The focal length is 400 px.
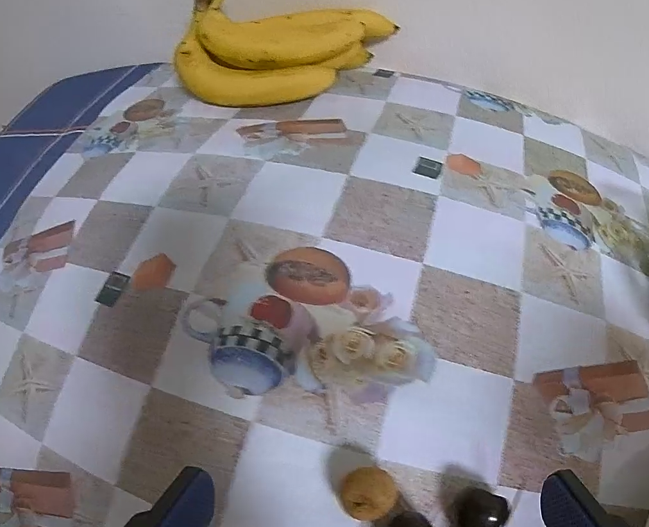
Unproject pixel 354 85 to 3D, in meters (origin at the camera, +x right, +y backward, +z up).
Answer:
(0.025, -0.382, 0.188)

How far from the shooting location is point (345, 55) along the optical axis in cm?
35.8

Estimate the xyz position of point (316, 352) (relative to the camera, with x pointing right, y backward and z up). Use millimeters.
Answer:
(-5, -212, -48)

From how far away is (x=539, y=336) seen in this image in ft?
0.699

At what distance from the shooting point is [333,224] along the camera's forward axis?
265mm

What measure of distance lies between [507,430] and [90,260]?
0.994ft

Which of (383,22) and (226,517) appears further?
(383,22)

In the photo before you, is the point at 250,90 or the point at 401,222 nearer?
the point at 401,222

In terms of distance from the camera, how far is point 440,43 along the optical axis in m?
0.364

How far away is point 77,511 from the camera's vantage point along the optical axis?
161mm

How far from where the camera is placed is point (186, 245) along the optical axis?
0.261 metres

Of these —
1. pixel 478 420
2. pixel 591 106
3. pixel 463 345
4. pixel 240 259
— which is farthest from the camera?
pixel 591 106

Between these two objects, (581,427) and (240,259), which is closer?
(581,427)

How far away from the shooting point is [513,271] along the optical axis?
0.790 feet

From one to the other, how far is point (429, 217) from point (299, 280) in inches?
3.98

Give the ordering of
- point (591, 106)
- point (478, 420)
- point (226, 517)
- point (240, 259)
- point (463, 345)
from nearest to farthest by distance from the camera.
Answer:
point (226, 517) → point (478, 420) → point (463, 345) → point (240, 259) → point (591, 106)

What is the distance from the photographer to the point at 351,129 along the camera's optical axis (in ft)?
1.084

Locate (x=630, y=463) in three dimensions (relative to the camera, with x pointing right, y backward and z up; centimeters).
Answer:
(18.5, -16.1, -11.1)

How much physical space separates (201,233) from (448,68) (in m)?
0.309

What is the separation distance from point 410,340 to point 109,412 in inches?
7.22

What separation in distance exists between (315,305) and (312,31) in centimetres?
26.5

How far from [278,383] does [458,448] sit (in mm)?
103

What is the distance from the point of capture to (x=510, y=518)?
153mm
